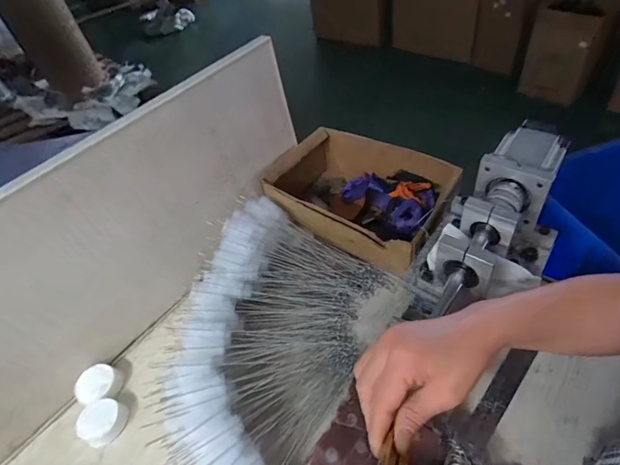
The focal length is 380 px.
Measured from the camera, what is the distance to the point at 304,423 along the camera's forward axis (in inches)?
17.56

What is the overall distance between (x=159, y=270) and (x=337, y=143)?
1.225ft

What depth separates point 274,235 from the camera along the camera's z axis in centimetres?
57.8

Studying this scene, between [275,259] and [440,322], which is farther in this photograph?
[275,259]

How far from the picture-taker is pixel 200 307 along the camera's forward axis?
50.1 cm

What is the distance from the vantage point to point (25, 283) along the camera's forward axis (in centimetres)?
45.0

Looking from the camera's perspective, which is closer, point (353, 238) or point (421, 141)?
point (353, 238)

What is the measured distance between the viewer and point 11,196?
40.8 cm

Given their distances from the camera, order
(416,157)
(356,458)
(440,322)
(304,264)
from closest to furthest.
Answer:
1. (440,322)
2. (356,458)
3. (304,264)
4. (416,157)

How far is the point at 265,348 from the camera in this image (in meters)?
0.49

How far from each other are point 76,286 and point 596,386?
24.81 inches

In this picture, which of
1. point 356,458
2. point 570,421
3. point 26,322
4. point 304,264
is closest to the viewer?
point 356,458

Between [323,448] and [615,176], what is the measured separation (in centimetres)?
74.5

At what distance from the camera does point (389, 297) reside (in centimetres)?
56.3

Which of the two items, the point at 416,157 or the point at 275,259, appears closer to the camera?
the point at 275,259

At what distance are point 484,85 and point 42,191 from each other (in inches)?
23.47

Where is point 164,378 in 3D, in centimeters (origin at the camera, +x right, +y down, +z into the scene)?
(-16.1, 16.4, 44.9)

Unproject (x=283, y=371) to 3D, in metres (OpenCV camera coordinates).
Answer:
(-0.031, 0.170, 0.477)

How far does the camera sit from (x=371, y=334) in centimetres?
53.3

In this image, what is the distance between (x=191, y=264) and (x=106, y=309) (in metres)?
0.12

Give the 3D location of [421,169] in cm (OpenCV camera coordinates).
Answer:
(19.5, -11.0, 65.1)

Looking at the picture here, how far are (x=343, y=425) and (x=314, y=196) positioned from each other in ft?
1.34

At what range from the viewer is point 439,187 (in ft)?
2.13
